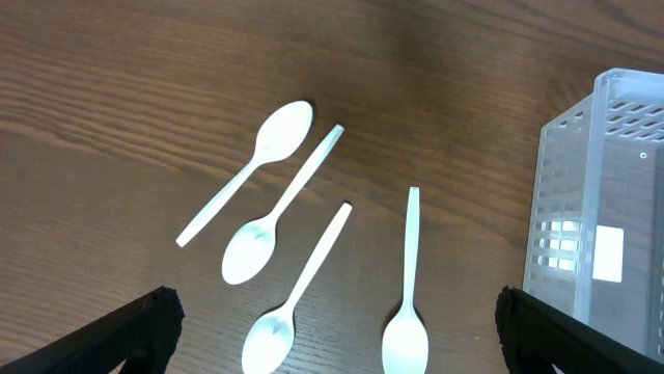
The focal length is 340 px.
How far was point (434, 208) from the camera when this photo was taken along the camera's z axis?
295 mm

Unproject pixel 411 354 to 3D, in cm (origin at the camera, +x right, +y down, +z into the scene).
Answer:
(6.4, 14.0, 28.1)

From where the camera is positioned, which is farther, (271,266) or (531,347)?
(271,266)

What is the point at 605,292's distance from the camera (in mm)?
281

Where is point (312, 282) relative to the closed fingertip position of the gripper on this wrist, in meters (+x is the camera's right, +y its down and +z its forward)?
(-0.018, 0.048, 0.196)

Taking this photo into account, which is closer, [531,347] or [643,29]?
[531,347]

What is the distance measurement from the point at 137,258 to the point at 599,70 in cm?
45.1

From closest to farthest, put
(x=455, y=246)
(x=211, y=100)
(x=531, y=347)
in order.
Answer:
(x=531, y=347), (x=455, y=246), (x=211, y=100)

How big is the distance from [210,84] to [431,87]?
20.5 cm

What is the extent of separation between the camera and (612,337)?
0.276 meters

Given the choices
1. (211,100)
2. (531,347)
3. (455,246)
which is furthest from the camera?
(211,100)

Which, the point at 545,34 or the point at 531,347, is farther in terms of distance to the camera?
the point at 545,34

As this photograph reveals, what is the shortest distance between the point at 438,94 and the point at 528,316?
0.260m

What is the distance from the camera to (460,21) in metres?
0.315

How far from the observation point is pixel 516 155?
299 millimetres

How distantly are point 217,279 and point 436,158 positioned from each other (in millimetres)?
220

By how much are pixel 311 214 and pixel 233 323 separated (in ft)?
0.377

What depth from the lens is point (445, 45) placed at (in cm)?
31.2

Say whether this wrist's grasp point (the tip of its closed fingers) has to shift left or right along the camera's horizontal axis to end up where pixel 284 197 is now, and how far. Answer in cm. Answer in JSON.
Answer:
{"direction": "left", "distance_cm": 4.3}

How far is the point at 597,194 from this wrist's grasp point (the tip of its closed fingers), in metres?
0.200

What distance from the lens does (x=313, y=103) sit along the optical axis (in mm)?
309

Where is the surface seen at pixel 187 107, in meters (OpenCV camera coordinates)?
(-0.137, -0.075, 0.312)

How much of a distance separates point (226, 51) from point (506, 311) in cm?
31.7

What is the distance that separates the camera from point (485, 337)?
0.282 m

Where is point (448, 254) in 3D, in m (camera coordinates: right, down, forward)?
(0.099, 0.057, 0.290)

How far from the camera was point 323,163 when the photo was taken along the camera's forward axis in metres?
0.302

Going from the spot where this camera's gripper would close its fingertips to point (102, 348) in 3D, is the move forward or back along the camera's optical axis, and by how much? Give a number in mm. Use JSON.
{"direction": "back", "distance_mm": 28}
